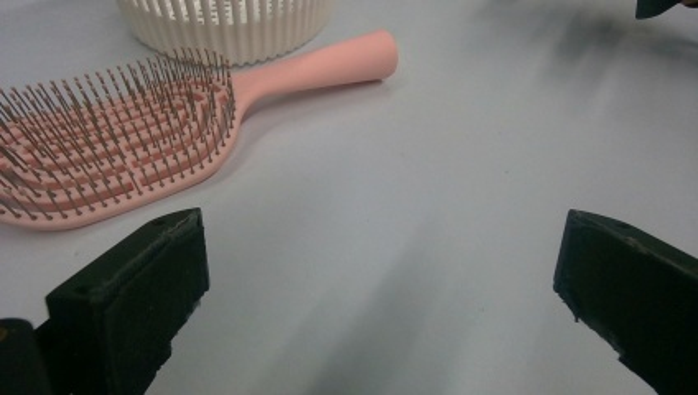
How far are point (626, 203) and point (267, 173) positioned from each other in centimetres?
21.3

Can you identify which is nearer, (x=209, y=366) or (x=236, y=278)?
(x=209, y=366)

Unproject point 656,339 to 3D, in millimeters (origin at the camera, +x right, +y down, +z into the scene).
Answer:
(57, 26, 65)

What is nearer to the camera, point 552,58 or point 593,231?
point 593,231

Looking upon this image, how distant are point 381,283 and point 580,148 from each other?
0.572ft

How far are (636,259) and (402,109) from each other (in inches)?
7.20

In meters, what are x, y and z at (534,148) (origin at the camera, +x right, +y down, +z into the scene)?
(0.120, -0.032, 0.232)

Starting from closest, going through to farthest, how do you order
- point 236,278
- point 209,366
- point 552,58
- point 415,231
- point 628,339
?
point 628,339 < point 209,366 < point 236,278 < point 415,231 < point 552,58

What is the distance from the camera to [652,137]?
25.5 cm

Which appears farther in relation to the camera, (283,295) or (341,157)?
(341,157)

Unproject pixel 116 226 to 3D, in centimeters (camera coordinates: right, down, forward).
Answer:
(-10.6, 1.3, 16.1)

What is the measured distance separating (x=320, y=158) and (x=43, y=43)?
192mm

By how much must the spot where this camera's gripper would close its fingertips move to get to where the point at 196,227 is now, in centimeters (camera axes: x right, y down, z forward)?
(-4.5, 0.0, -3.1)

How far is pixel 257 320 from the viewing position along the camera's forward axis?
0.481 ft

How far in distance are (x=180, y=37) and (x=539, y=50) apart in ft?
0.923

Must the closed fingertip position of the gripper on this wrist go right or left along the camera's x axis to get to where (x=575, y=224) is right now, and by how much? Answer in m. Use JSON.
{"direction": "right", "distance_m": 0.043}

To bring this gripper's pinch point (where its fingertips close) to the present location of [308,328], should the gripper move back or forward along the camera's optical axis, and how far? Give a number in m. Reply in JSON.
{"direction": "forward", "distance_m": 0.034}

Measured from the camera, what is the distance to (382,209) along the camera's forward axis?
0.187 meters

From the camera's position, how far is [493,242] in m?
0.185

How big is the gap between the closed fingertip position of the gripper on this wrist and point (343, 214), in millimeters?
70

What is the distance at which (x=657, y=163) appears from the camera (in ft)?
0.785

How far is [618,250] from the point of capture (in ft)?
0.236

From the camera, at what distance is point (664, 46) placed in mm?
336

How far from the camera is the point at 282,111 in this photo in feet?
0.720

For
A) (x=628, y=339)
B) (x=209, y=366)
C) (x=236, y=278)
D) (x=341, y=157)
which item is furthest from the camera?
(x=341, y=157)

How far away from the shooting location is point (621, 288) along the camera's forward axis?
0.234 ft

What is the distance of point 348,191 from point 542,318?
0.363 ft
